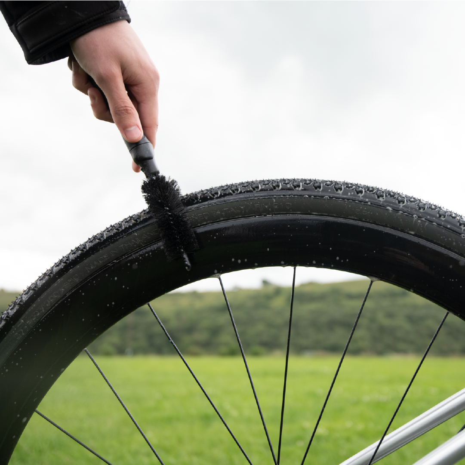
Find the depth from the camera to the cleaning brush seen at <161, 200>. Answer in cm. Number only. 49
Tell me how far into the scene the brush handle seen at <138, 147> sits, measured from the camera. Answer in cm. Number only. 50
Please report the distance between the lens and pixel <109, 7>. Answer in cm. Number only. 49
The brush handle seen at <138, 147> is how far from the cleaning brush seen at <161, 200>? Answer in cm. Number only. 5
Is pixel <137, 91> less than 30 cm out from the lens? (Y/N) N
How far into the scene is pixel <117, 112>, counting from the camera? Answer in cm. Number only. 49
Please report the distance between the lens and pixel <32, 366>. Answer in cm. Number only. 51
